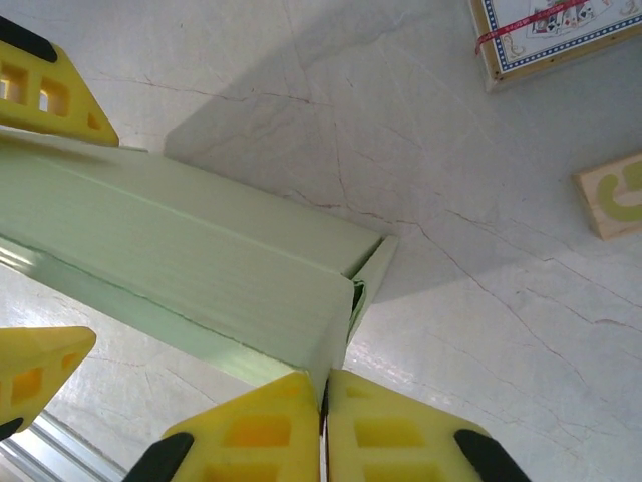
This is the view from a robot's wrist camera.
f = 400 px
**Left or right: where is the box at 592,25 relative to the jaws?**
Right

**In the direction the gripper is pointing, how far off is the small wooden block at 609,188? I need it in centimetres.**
8.1 centimetres

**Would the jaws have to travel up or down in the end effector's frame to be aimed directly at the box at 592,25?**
Up

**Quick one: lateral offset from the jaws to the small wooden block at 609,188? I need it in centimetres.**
11.4 centimetres right

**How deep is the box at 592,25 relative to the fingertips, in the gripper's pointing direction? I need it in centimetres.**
9.8 centimetres

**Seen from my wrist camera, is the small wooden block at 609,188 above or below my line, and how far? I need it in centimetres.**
2.3 centimetres up

